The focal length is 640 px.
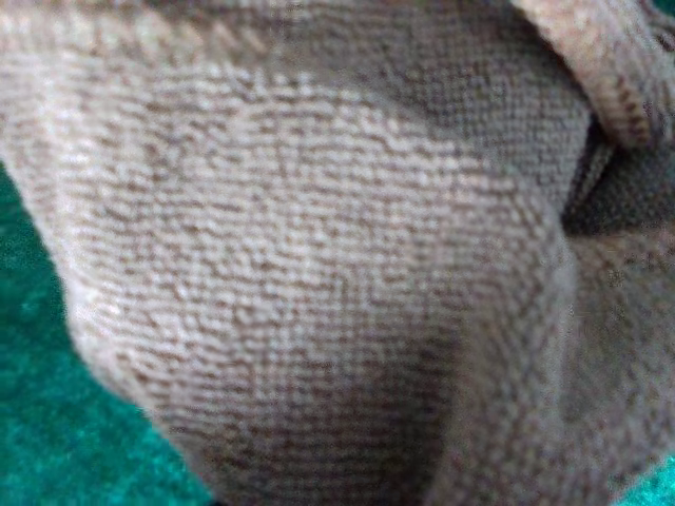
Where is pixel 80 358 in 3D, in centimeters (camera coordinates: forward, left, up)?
(16.0, 6.4, -2.6)

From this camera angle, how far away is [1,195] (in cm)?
13.8

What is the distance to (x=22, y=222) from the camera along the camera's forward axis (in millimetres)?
141

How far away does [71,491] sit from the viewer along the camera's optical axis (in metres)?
0.184

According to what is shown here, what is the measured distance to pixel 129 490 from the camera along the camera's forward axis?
0.183 meters

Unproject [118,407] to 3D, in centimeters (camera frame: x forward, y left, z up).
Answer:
(16.8, 5.7, -4.0)

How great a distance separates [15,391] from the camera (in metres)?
0.166

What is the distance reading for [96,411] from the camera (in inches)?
6.64

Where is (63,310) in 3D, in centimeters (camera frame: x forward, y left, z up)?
(15.3, 6.5, -1.3)

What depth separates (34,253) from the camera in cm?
14.5

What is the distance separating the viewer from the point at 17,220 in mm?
141

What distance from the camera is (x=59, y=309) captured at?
0.503 feet
